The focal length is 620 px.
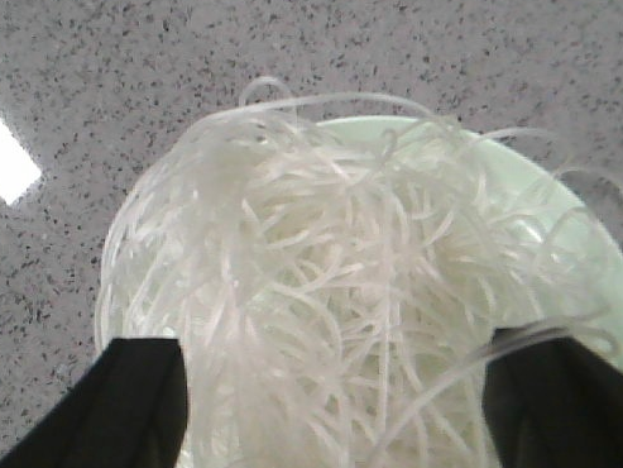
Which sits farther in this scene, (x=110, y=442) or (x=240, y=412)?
(x=240, y=412)

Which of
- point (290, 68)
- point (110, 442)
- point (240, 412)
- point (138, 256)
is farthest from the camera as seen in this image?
point (290, 68)

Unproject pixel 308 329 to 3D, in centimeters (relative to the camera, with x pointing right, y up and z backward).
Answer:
(-0.1, -2.9, -19.1)

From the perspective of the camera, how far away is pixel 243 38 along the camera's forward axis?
27.9 centimetres

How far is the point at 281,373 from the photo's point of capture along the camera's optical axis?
0.597 ft

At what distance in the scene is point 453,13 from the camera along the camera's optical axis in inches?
10.45

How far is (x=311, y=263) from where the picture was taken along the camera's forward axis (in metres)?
0.204

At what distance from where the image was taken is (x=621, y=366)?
0.195 meters

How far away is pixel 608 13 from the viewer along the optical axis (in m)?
0.254

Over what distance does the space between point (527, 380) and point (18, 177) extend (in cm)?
24.6

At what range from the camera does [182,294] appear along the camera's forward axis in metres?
0.196

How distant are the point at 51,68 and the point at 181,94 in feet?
0.219

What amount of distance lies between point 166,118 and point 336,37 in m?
0.083

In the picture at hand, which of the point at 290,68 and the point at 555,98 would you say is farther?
the point at 290,68

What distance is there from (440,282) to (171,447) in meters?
0.123

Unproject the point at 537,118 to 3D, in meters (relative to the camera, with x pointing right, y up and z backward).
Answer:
(0.089, 0.046, -0.244)

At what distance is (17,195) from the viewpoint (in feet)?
0.891

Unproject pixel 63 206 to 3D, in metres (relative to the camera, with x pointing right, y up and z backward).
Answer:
(-0.105, 0.012, -0.266)

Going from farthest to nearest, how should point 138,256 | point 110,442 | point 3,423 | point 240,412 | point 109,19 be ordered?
1. point 109,19
2. point 3,423
3. point 138,256
4. point 240,412
5. point 110,442

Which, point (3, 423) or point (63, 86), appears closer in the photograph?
point (3, 423)

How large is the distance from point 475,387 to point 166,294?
0.100 m

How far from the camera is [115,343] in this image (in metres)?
0.103

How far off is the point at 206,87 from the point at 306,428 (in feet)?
0.524
